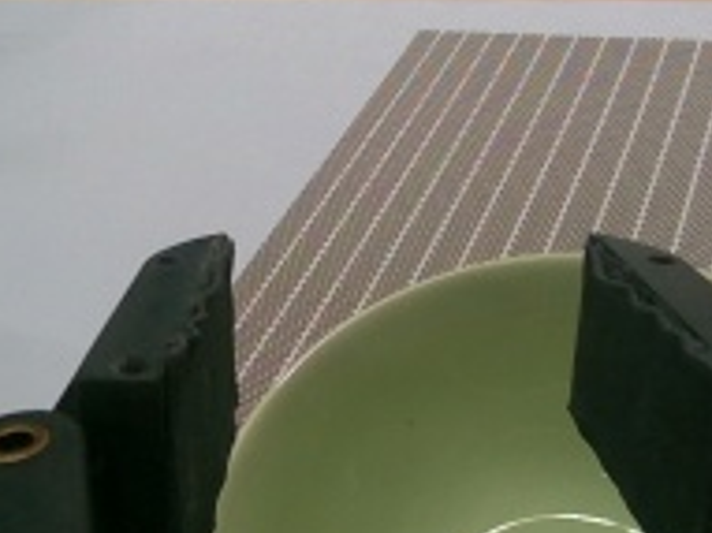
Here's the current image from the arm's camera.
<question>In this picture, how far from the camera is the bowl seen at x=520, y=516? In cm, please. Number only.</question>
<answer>18.6</answer>
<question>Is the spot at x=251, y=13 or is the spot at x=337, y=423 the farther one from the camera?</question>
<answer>spot at x=251, y=13</answer>
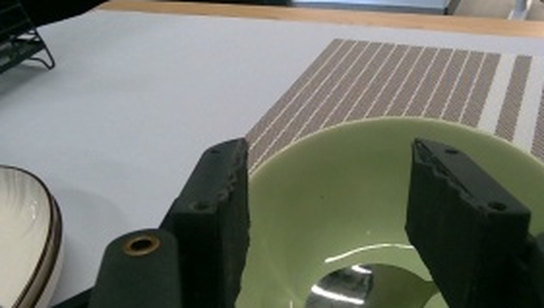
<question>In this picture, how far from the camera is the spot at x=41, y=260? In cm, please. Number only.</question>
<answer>20.3</answer>
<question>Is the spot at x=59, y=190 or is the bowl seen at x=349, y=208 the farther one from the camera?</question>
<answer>spot at x=59, y=190</answer>
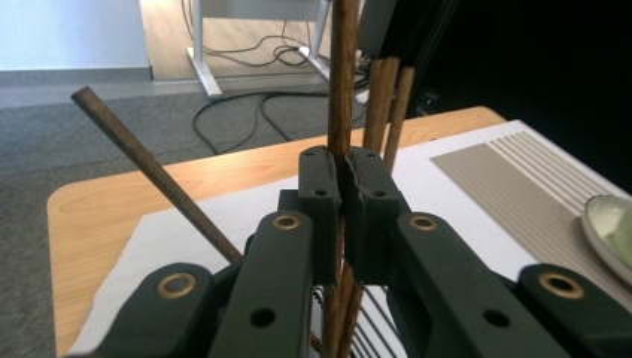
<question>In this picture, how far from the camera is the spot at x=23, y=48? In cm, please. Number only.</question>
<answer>125.6</answer>
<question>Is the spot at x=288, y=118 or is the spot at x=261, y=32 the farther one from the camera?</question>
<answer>spot at x=261, y=32</answer>
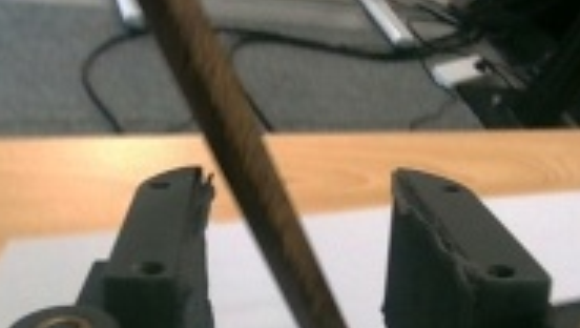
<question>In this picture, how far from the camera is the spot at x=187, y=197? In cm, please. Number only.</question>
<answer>9.8</answer>
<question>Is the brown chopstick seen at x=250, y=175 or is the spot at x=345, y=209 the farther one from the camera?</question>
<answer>spot at x=345, y=209</answer>
